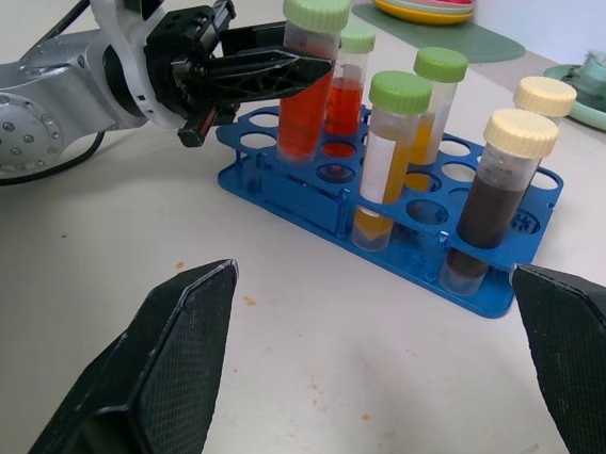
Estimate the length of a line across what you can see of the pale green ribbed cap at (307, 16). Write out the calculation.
True size ≈ 3.8 cm
Opposite edges: (285, 16), (348, 16)
Size in the image = 348 − 285 = 63 px
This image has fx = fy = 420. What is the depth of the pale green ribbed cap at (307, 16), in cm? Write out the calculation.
Distance = focal length × true size / size in the image = 420 × 3.8 / 63 = 25.3 cm
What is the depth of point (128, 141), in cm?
36.9
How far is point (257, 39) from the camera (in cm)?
27.1
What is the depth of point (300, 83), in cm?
23.9
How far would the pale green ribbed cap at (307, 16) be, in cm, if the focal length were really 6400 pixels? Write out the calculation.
Distance = focal length × true size / size in the image = 6400 × 3.8 / 63 = 386.0 cm
